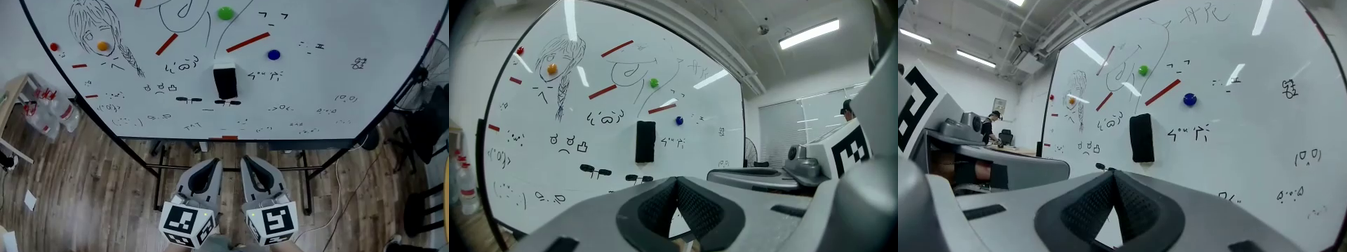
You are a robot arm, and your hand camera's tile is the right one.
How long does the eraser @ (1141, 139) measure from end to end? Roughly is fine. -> around 11 centimeters
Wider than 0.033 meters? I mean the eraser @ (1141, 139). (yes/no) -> yes
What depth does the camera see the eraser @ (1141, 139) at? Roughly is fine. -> Around 28 centimeters.
